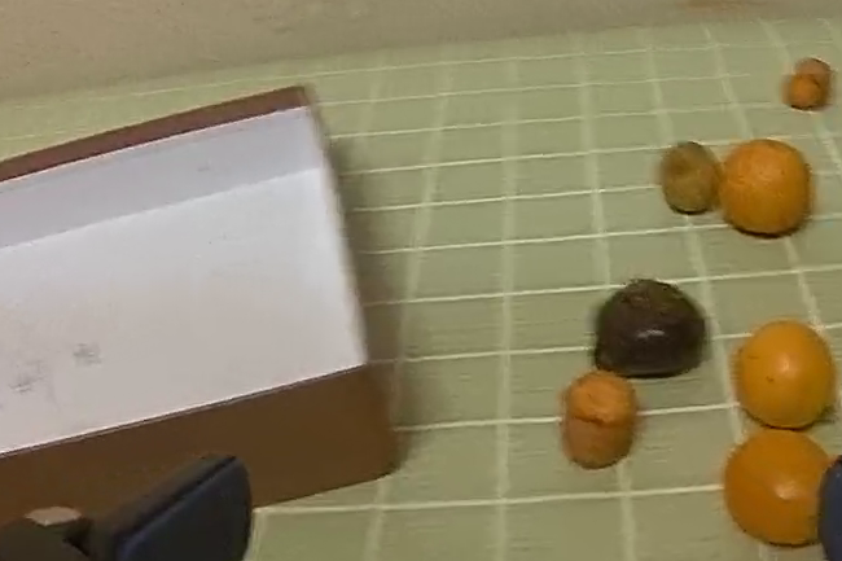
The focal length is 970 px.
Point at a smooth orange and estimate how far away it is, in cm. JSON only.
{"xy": [775, 470], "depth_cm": 25.5}
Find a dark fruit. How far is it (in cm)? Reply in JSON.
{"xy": [645, 331], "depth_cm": 31.8}
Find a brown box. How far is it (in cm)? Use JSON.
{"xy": [62, 325], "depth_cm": 37.1}
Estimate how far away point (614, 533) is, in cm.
27.3
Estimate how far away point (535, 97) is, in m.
0.504
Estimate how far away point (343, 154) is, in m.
0.472
